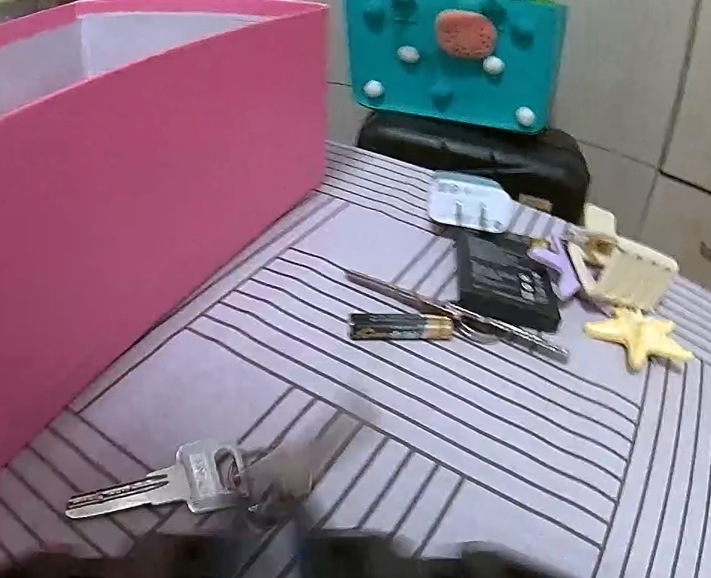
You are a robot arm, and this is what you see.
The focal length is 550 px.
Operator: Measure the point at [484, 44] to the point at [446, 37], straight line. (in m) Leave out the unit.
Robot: 0.052
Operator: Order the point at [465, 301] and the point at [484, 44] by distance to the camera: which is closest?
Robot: point at [465, 301]
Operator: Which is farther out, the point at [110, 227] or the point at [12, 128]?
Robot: point at [110, 227]
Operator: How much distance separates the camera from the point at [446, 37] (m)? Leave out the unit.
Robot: 0.707
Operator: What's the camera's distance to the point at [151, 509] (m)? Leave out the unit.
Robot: 0.155
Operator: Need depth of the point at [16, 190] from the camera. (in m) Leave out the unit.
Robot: 0.135
